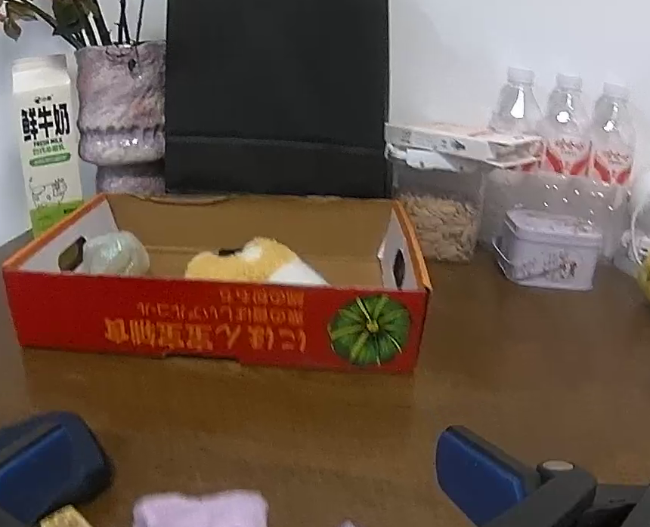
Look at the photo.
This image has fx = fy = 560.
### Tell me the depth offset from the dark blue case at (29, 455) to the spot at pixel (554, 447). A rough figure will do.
Approx. 24 centimeters.

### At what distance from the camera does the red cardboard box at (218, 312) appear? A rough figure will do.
Approx. 39 centimeters.

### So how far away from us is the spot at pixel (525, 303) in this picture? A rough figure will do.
Approx. 54 centimeters.

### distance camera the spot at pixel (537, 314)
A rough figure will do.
Approx. 51 centimeters.

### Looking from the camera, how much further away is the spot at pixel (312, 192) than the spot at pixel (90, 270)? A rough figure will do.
Approx. 12 centimeters.

